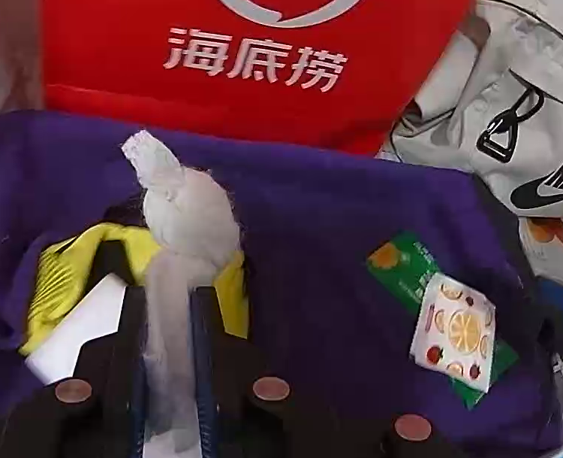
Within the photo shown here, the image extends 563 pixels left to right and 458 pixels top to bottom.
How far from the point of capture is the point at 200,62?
0.733 feet

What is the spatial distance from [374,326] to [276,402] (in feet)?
0.69

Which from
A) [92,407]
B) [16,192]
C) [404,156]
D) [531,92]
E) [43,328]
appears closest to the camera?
[92,407]

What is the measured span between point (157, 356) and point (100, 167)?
0.16 metres

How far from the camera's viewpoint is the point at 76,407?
67 mm

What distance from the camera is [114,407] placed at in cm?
7.2

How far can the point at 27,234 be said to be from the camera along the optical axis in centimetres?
20.0

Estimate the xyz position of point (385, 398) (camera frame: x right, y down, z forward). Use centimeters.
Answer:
(6.4, 9.7, 25.2)

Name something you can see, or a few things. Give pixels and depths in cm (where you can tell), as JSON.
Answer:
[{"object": "yellow pouch", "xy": [58, 280], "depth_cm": 18.9}, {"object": "white knotted cloth", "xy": [191, 213], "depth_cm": 12.8}, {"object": "purple cloth", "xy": [332, 210], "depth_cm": 30.8}, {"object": "white sponge", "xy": [79, 332]}]

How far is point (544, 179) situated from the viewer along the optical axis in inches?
13.64

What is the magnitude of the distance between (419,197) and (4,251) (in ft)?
0.88

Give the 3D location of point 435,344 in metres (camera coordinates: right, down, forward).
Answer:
(0.098, 0.071, 0.270)

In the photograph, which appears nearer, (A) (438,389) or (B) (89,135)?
(B) (89,135)

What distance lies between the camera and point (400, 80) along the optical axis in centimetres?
26.3

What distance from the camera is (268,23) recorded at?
0.688ft

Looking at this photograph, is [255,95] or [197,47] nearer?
[197,47]

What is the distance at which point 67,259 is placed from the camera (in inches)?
7.70

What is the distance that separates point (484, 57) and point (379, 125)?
9.3 cm
